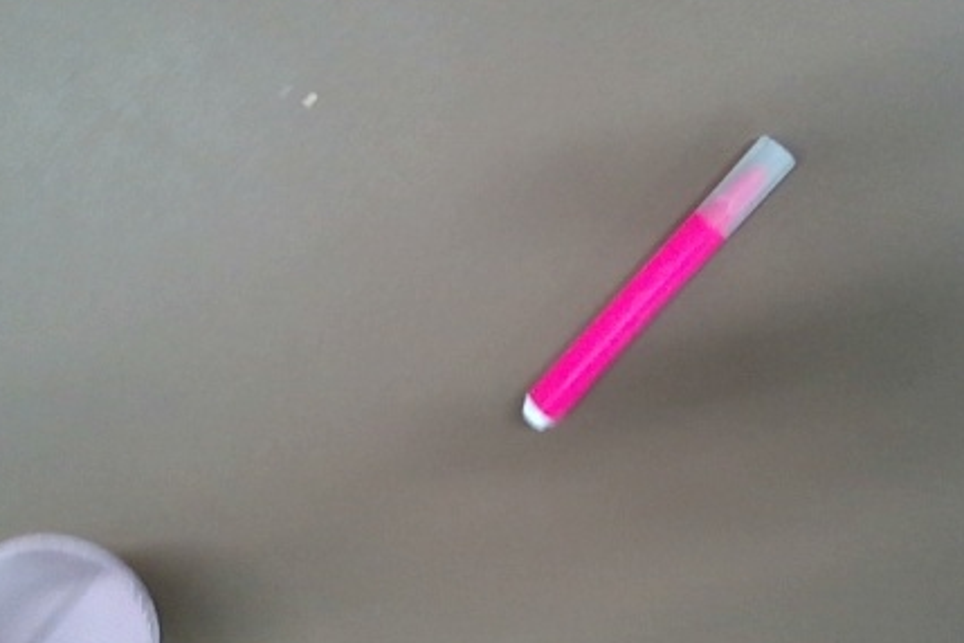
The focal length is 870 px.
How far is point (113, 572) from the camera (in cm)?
35.4
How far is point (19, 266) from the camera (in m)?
0.322
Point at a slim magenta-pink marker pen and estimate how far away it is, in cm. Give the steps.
Pixel: (675, 261)
Edges: (528, 423), (782, 146)
Size in pixels = √((782 - 528)² + (423 - 146)²) = 376 px
True size ≈ 13.7 cm
Depth = focal length · true size / size in pixels = 870 · 13.7 / 376 = 31.7 cm
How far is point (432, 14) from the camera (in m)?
0.298
